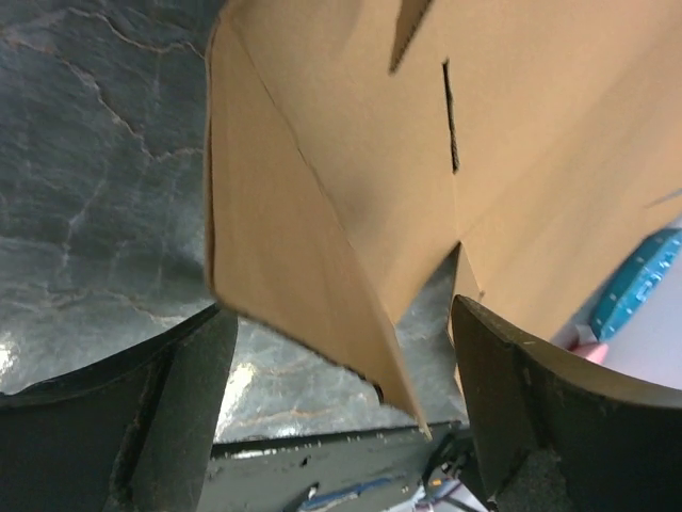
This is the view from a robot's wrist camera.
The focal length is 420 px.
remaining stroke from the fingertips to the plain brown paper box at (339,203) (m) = 0.040
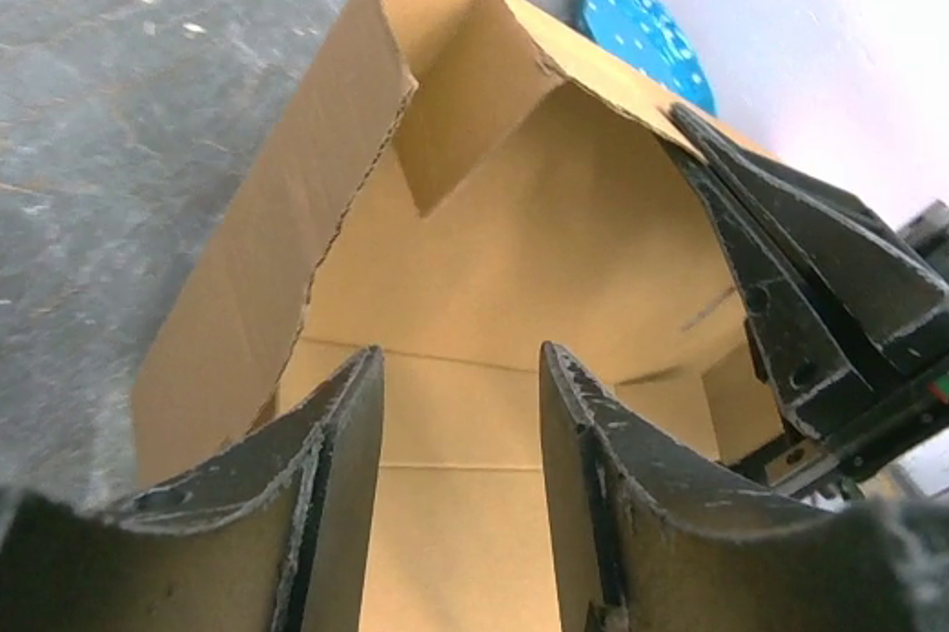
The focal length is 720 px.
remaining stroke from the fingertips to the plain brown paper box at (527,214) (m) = 0.133
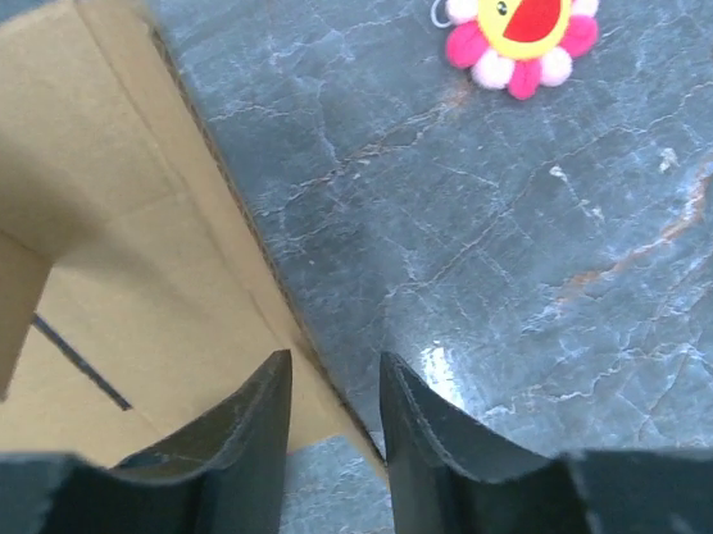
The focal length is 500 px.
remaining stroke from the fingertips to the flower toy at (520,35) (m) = 0.133
